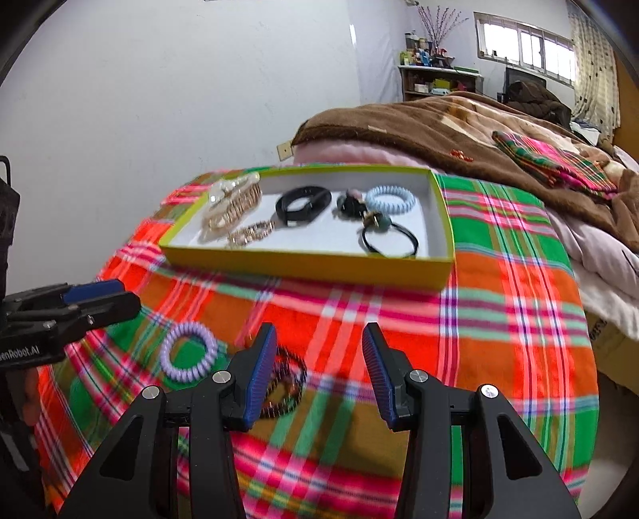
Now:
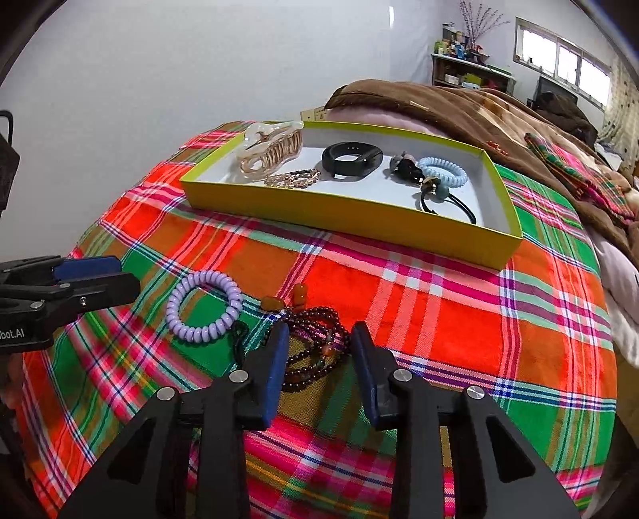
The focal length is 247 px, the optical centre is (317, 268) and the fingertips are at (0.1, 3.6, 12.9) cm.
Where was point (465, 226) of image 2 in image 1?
[395, 261]
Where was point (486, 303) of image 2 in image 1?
[423, 327]
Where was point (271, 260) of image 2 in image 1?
[234, 310]
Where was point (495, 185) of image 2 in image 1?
[439, 206]
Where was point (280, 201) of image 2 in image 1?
[237, 259]
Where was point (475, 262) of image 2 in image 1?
[415, 286]
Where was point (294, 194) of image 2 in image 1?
[246, 253]
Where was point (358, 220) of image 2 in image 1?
[299, 268]
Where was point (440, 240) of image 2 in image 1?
[376, 274]
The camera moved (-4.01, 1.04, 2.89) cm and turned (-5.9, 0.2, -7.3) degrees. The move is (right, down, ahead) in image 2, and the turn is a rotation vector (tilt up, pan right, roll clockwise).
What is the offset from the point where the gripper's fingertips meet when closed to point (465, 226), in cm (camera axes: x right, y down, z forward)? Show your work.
In image 1: (395, 261)
Lens distortion: too large to triangulate
Estimated depth ≈ 12.9 cm
Right of the camera ≈ 9.0 cm
Down from the camera ≈ -2.5 cm
From the fingertips = (right, down, depth) - fingertips = (9.0, -2.5, 12.9) - (0.1, 3.6, 12.9) = (8.9, -6.1, 0.0) cm
Would closing now pinch that exact spot? no
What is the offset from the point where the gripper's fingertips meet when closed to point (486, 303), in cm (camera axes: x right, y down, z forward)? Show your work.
In image 1: (423, 327)
Lens distortion: too large to triangulate
Estimated depth ≈ 12.8 cm
Right of the camera ≈ 10.7 cm
Down from the camera ≈ 2.2 cm
From the fingertips = (right, down, depth) - fingertips = (10.7, 2.2, 12.8) - (0.1, 3.6, 12.9) = (10.6, -1.4, -0.1) cm
Would closing now pinch that exact spot? no
